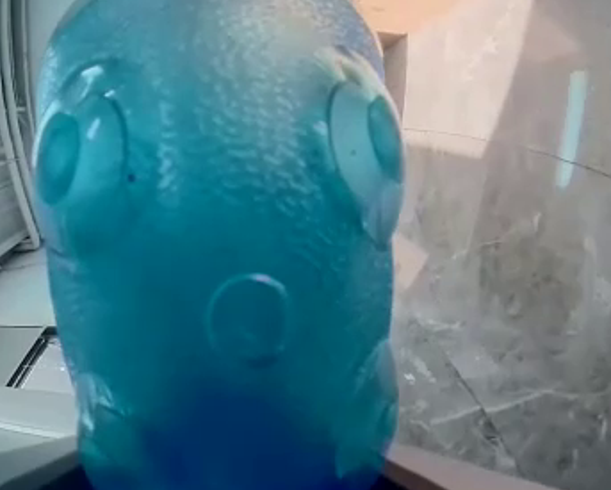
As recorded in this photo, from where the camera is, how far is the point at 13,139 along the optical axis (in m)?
1.649

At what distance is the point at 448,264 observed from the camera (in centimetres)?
56.3

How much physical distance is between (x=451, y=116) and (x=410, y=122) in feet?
0.473

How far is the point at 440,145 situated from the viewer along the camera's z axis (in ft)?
1.955

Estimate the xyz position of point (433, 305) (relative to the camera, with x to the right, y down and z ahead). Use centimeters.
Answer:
(28.8, 12.3, 58.9)

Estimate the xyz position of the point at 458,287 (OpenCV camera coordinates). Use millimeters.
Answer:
(308, 73, 529)

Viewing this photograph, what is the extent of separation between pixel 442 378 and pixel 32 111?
379.2 cm

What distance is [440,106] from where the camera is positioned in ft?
1.919

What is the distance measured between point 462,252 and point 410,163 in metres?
0.274

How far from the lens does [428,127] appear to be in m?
0.631

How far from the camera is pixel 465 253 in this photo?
1.710 feet

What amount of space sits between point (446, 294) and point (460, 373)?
0.523ft

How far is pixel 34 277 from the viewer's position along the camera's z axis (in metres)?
1.502

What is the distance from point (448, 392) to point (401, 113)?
676mm

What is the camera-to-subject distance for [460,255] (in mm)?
535

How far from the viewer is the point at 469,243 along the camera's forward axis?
1.692 feet

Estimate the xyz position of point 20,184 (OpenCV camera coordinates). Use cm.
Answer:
(-270.9, -80.1, 177.3)

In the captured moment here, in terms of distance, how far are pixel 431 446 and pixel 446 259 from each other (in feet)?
1.322
